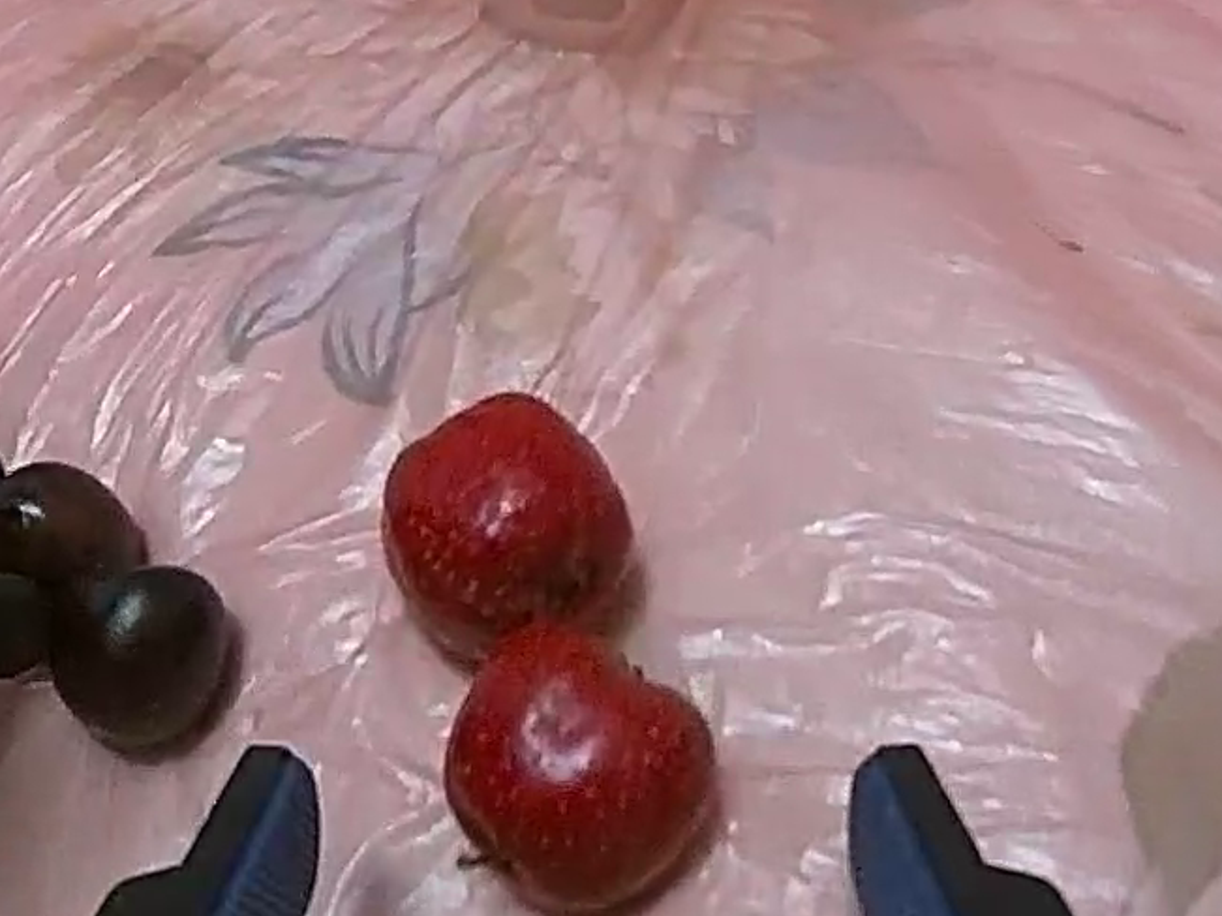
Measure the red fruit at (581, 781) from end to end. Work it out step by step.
Physical size ≈ 3.2 cm
Opposite edges: (463, 701), (690, 855)
Size in the image = √((690 - 463)² + (855 - 701)²) = 274 px
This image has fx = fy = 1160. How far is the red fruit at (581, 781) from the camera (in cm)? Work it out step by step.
Distance from the camera = focal length × physical size / size in the image = 1160 × 3.2 / 274 = 13.5 cm
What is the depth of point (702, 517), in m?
0.168
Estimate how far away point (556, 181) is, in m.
0.219
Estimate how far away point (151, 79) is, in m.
0.257
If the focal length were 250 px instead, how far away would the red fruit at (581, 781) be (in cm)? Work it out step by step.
Distance from the camera = focal length × physical size / size in the image = 250 × 3.2 / 274 = 2.9 cm
